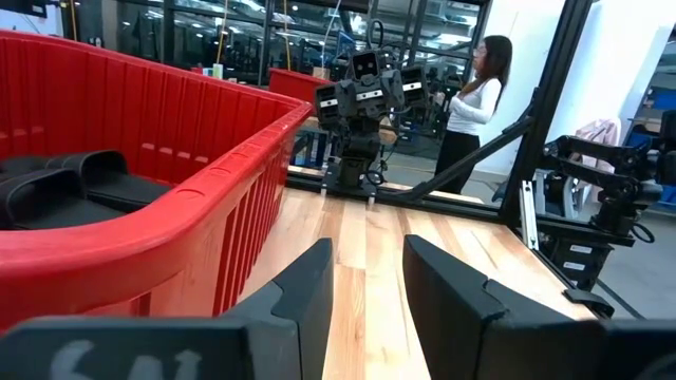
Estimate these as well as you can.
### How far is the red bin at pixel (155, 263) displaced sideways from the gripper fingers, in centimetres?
For the red bin at pixel (155, 263): 5.9 centimetres to the left.

